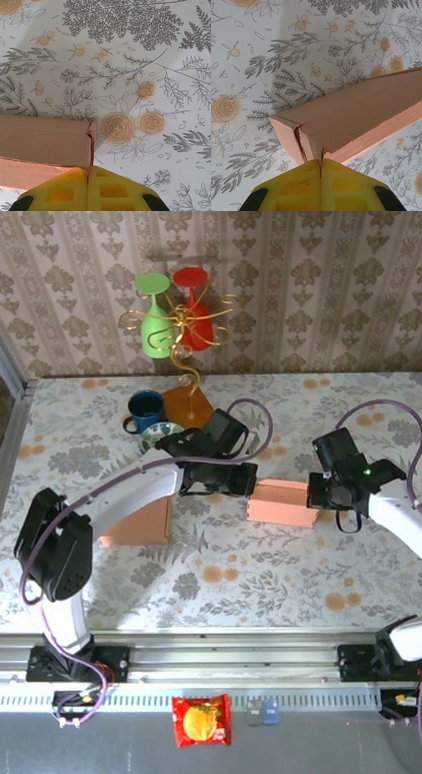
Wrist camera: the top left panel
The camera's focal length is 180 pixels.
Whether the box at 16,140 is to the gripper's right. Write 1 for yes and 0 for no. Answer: 0
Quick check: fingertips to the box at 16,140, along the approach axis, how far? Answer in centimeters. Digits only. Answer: 3.2
